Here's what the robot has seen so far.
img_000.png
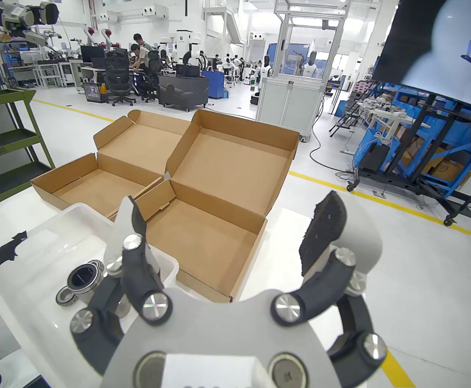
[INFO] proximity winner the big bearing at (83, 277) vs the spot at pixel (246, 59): big bearing at (83, 277)
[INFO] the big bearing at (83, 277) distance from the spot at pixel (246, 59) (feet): 21
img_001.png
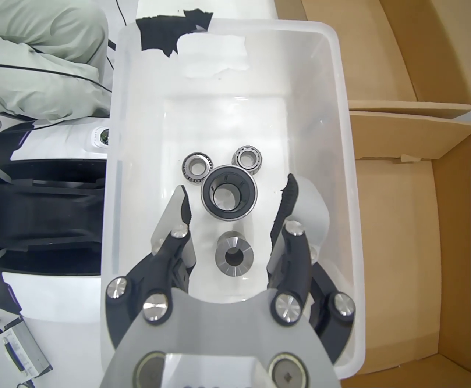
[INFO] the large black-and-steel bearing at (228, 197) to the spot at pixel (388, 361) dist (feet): 1
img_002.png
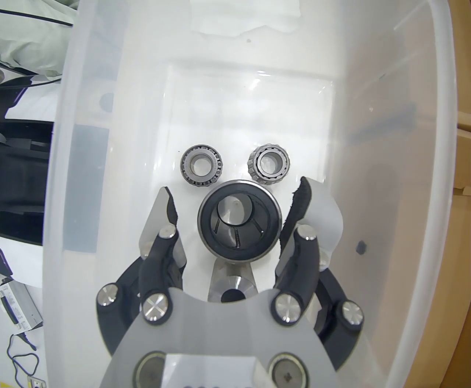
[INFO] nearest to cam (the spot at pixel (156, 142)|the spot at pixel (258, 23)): spot at pixel (258, 23)
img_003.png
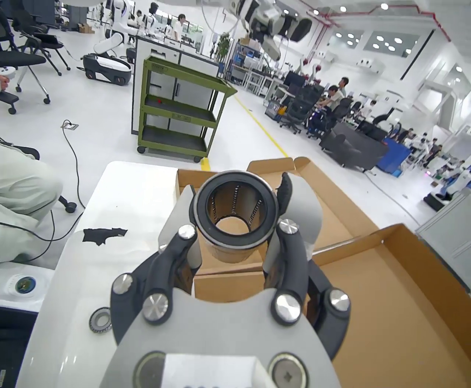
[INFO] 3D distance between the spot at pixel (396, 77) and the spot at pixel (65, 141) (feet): 23
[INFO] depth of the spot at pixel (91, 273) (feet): 1
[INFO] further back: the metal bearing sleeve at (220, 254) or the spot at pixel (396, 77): spot at pixel (396, 77)
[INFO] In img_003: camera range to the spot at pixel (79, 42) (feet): 12
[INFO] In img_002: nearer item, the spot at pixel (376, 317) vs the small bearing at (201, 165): spot at pixel (376, 317)
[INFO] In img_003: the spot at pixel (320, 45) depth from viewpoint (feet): 19
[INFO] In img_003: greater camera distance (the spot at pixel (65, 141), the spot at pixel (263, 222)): spot at pixel (65, 141)
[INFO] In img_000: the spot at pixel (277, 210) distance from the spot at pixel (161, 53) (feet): 13
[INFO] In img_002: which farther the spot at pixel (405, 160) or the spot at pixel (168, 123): spot at pixel (168, 123)
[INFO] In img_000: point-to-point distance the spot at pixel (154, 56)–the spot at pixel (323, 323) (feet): 14
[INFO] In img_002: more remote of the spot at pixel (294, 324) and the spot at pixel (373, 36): spot at pixel (373, 36)
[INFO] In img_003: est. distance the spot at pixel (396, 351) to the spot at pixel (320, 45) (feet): 26
